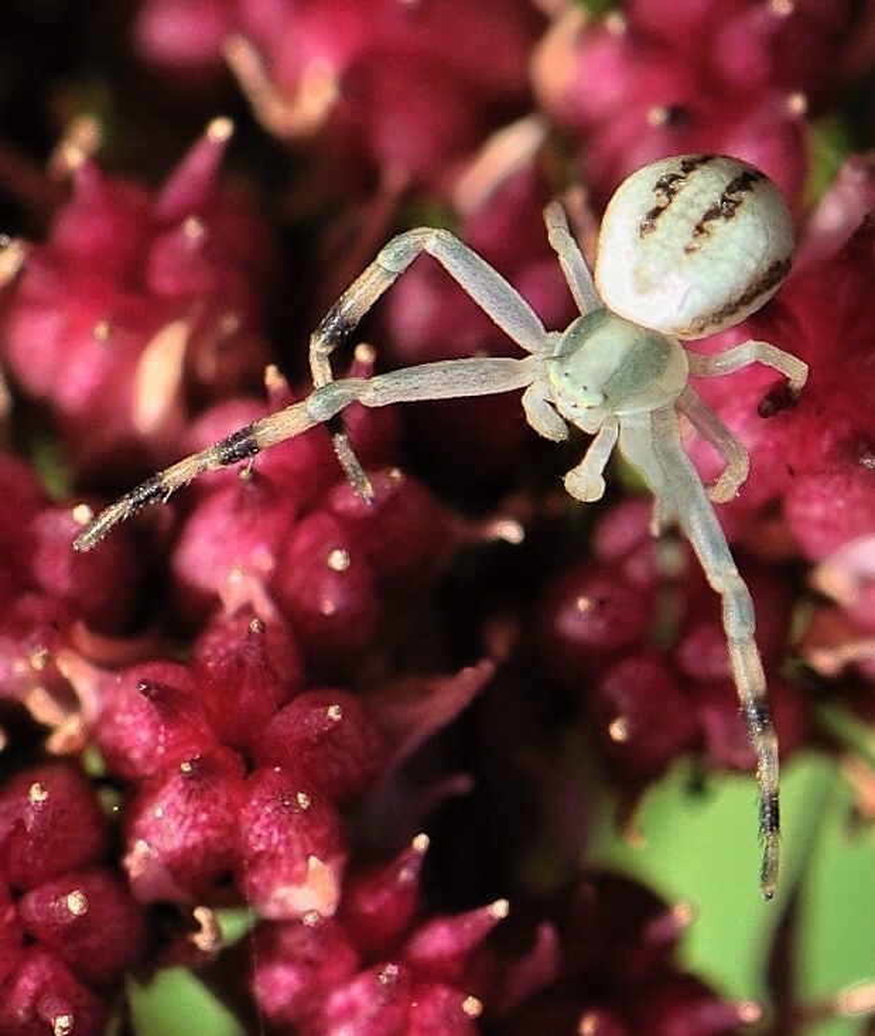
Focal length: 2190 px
In this image, is the white crab spider at pixel (590, 371) over 90 mm away from the camera? Answer yes or no.
no
Between the white crab spider at pixel (590, 371) and the point at (301, 513), how far is it? I need it in mm.
about 7 mm
Say whether the point at (348, 400) is located less than 20 mm from the camera that shot this. Answer yes or no.
no
is the point at (301, 513) further away than 60 mm from cam
Answer yes or no.
no
Work out how far the point at (433, 65) is from the point at (144, 37). I need it in mm.
about 7 mm
Let me know the depth of the point at (433, 65). I need it in mm.
about 47 mm
what depth is the point at (144, 37) at
I need it in mm.
about 49 mm
